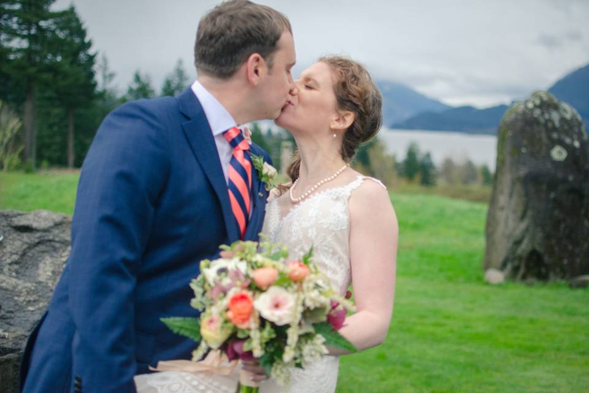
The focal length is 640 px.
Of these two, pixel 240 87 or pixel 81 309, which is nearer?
pixel 81 309

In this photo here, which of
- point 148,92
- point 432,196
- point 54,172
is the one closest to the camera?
point 432,196

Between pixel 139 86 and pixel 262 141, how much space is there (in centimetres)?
2205

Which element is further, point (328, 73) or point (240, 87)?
point (328, 73)

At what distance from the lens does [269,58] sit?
3.29m

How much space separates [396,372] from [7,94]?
40.5 meters

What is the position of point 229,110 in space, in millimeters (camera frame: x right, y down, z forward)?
(-336, -443, 3309)

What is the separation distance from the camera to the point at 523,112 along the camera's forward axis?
45.2 ft

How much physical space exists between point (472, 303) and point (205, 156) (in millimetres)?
10197

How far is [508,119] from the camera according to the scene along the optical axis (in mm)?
13914

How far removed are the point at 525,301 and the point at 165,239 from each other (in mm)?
10608

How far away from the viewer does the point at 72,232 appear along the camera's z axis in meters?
2.82

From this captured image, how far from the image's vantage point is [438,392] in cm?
779

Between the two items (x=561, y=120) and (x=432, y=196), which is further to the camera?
(x=432, y=196)

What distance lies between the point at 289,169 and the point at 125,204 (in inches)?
82.6

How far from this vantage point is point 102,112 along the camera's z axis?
50312 mm

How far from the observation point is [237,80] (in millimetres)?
3264

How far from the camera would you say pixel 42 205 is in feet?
60.1

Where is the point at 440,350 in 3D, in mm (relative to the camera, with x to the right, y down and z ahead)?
(2148, 2265, 9453)

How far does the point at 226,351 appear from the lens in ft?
8.91

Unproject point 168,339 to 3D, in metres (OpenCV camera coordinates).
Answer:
(-0.60, 0.68, 3.07)

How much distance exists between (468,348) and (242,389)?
24.2 ft

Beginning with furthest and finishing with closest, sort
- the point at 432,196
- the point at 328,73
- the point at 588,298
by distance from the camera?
the point at 432,196 → the point at 588,298 → the point at 328,73
